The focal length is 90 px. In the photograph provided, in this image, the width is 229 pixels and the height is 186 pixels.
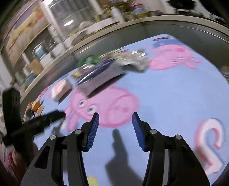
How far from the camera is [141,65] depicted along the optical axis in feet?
0.615

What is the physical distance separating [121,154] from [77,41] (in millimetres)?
1132

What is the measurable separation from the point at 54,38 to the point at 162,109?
1.524 m

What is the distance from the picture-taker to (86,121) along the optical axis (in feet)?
0.597

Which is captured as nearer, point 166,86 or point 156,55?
point 166,86

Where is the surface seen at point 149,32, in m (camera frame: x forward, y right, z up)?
(0.697, 0.354, 0.617)

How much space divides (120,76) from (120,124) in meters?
0.134

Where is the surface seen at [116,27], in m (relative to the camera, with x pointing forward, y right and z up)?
(0.622, 0.017, 0.584)

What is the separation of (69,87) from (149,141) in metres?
0.301

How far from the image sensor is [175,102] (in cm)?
12.7

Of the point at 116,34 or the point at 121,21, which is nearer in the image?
the point at 116,34

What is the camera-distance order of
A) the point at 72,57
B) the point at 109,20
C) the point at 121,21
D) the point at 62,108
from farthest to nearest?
the point at 109,20 → the point at 121,21 → the point at 72,57 → the point at 62,108

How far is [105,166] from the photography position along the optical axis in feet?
0.347

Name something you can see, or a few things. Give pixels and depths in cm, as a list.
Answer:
- crumpled silver wrapper [132,60]: 19.5 cm
- blue wrapper [97,71]: 19.7 cm
- pink box [60,88]: 28.3 cm

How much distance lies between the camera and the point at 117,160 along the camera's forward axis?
4.25 inches

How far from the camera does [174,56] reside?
19.9 centimetres

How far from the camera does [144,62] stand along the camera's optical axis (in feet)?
0.641

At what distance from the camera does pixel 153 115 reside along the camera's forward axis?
5.19 inches
